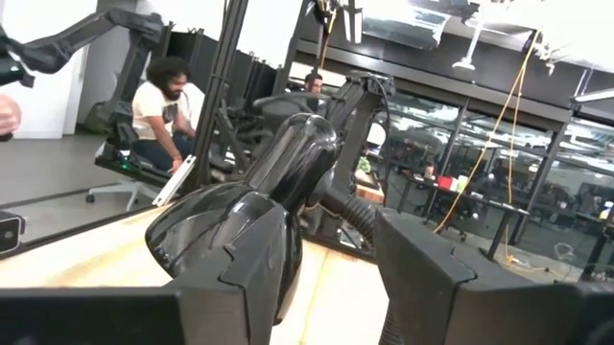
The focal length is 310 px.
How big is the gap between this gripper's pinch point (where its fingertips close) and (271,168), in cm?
14.1

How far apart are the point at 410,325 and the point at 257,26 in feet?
10.095

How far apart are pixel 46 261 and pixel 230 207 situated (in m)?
0.337

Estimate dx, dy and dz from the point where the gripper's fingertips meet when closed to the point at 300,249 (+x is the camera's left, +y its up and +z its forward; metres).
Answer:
(0.014, -0.045, 0.140)

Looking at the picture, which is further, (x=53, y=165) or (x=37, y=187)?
(x=53, y=165)

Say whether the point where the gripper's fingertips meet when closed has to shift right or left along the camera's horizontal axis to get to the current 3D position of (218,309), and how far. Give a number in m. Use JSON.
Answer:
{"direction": "left", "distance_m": 0.023}

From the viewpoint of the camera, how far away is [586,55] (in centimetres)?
367.9

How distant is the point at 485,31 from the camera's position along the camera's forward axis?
4026 mm

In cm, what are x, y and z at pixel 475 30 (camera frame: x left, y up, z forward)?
(-207.3, 170.8, 378.2)

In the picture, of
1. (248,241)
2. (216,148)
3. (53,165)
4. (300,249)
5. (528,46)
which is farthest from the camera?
(528,46)

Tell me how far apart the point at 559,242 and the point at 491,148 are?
1.512 meters

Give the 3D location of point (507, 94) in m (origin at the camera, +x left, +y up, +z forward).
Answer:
(-2.716, 1.014, 4.157)

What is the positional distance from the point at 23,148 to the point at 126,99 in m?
3.461

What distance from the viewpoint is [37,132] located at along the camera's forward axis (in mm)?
3394

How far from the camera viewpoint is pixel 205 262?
67 mm

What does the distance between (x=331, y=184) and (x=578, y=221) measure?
17.148ft

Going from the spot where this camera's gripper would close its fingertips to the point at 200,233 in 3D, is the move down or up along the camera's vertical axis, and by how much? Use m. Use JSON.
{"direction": "down", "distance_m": 0.028}

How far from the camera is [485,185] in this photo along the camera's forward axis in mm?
4294

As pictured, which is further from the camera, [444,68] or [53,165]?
[444,68]

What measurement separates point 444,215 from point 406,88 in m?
1.879

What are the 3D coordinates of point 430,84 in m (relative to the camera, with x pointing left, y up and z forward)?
(-1.755, 1.200, 4.384)

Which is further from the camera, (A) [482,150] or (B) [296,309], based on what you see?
(A) [482,150]

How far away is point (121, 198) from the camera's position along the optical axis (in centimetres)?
275.7

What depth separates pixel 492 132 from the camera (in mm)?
4237

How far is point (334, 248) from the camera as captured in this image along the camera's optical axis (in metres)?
0.735

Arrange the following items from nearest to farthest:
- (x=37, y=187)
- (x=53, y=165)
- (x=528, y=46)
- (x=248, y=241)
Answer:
(x=248, y=241) < (x=37, y=187) < (x=53, y=165) < (x=528, y=46)

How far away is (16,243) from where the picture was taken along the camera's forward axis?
392mm
